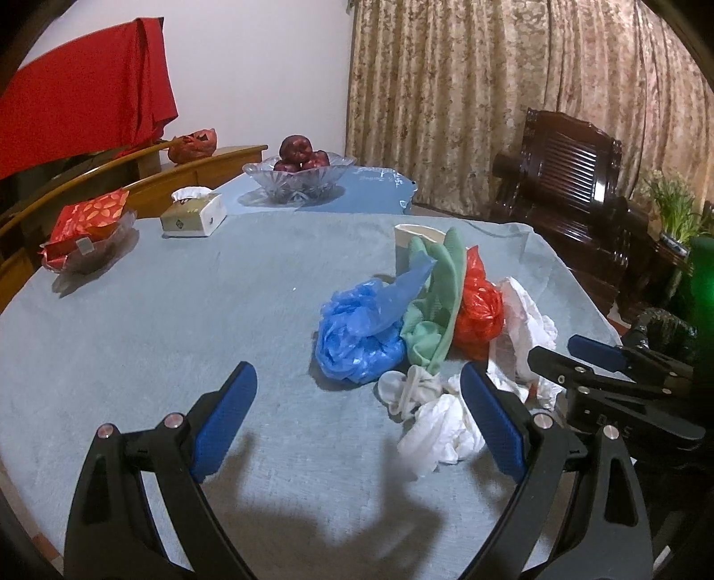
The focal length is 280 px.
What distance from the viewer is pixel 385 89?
184.2 centimetres

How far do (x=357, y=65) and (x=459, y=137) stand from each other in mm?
1161

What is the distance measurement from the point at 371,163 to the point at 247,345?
2377mm

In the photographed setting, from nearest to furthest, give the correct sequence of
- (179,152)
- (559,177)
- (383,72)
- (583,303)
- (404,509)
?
(404,509), (583,303), (179,152), (559,177), (383,72)

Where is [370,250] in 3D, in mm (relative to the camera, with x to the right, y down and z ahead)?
(16, -61, 387)

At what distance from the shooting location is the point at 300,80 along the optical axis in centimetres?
159.6

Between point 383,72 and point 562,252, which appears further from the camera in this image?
point 383,72

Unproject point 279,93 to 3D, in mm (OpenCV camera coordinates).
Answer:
(-568, -1424, 1518)

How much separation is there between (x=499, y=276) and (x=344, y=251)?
22.0 centimetres

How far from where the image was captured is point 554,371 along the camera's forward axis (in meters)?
0.13

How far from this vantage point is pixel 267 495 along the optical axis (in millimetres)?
132

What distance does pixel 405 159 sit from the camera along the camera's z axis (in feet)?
6.82

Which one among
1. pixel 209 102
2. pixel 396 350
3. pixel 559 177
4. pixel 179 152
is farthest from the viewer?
pixel 559 177

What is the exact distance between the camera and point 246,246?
398 millimetres

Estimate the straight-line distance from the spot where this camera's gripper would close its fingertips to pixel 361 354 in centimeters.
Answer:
6.2

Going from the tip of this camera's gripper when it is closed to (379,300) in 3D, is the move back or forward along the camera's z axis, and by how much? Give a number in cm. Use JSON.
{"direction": "forward", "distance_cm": 6.6}

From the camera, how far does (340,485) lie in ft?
0.47

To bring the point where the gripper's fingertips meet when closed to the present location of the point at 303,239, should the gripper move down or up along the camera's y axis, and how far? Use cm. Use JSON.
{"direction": "up", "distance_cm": 11.8}

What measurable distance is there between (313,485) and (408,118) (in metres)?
2.36

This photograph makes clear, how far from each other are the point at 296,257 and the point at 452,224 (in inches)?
10.07

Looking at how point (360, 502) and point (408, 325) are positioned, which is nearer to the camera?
point (360, 502)

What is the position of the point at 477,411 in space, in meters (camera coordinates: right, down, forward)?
(0.045, 0.045, 0.090)

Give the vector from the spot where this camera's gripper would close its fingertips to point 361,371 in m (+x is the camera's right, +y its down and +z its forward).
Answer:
(0.002, 0.022, 0.060)

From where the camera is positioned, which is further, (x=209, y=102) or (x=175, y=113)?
(x=209, y=102)

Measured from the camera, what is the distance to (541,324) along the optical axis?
19.0cm

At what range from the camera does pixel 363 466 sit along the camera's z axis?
155 millimetres

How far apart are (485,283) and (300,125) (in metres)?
2.14
